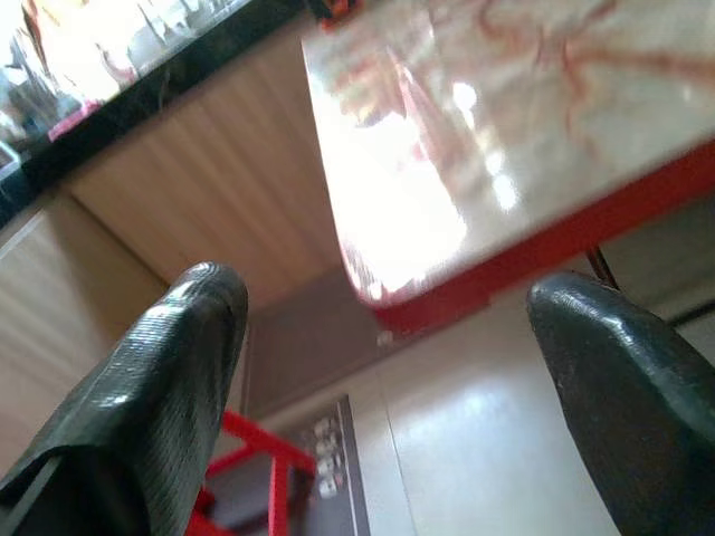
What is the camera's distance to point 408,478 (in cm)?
91.8

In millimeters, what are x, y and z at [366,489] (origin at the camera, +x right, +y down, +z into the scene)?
(6, 463, 932)

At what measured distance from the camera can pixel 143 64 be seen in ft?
3.837

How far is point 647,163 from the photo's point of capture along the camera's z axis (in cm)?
13.4

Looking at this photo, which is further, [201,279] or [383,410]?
[383,410]

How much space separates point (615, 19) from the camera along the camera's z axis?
8.75 inches

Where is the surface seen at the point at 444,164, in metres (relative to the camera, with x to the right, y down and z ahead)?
(0.035, -0.045, 0.198)

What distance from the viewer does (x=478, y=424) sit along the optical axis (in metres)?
0.930

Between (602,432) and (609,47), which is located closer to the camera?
(602,432)

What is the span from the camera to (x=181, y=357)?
0.066 meters

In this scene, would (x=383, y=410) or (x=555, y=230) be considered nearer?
(x=555, y=230)

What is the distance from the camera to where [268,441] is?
89.7 centimetres

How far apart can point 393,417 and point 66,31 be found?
1238mm

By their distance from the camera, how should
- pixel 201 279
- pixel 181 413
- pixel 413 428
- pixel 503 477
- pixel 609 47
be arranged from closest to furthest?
pixel 181 413, pixel 201 279, pixel 609 47, pixel 503 477, pixel 413 428

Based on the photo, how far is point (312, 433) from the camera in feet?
3.663

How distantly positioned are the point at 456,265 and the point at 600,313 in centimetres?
7.1

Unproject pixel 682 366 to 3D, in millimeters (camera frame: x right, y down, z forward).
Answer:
(43, 14, 61)

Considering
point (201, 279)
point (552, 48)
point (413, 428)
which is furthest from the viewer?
point (413, 428)

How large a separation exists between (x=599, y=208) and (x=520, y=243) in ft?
0.086

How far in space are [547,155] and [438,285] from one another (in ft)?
0.215

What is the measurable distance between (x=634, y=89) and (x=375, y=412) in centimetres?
100.7

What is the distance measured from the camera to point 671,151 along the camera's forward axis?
133 millimetres

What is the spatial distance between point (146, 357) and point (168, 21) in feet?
4.319
